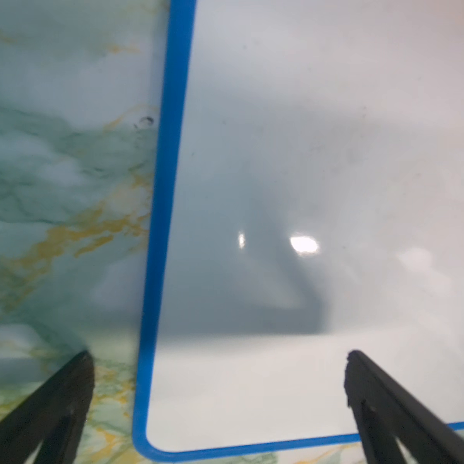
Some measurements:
How much should the end effector move right or left, up or down, and forward or back to get to the blue strip located at (156,244)? Answer in a sentence.
Travel 1.8 cm to the left, 4.4 cm up and 0.8 cm forward.

Give the horizontal offset in the image from the fingertips to the blue-framed whiteboard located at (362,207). Tell me briefly.
Roughly 5.2 cm to the right.

In the direction the fingers point, how far is the blue-framed whiteboard ahead of the jaws? Tell me briefly.
2.1 cm forward.

